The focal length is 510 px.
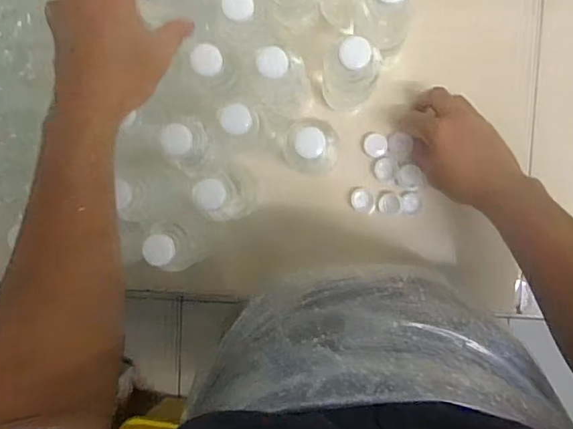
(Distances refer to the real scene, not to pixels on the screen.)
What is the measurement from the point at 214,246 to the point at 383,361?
0.342 m

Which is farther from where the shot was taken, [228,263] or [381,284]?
[228,263]

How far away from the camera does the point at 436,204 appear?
720mm

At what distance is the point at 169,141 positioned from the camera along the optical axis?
0.445 m

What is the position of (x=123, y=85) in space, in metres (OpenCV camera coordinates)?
(-0.119, -0.095, 0.369)

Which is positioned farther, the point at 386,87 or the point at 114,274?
the point at 386,87

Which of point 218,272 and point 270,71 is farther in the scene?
point 218,272

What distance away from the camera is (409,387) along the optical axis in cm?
29.9

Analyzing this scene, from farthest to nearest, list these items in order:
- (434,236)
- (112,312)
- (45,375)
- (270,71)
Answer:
(434,236) → (270,71) → (112,312) → (45,375)

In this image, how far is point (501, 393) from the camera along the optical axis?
1.022 ft

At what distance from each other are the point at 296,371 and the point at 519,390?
148 millimetres

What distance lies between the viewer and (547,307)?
1.499 feet

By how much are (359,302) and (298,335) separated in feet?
0.180

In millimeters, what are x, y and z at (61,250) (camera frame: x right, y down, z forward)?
(-160, 25, 360)

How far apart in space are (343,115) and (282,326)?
32.6 centimetres

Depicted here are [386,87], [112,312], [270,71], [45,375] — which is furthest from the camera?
[386,87]

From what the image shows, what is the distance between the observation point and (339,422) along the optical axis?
0.951ft

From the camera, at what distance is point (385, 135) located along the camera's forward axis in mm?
601

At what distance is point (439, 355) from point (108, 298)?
0.239 metres

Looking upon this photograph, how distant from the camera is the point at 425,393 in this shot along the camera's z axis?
0.967 feet

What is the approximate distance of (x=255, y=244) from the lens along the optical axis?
64.2cm

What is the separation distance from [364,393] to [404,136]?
14.44 inches

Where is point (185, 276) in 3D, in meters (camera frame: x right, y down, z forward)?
(-0.122, 0.075, 0.609)
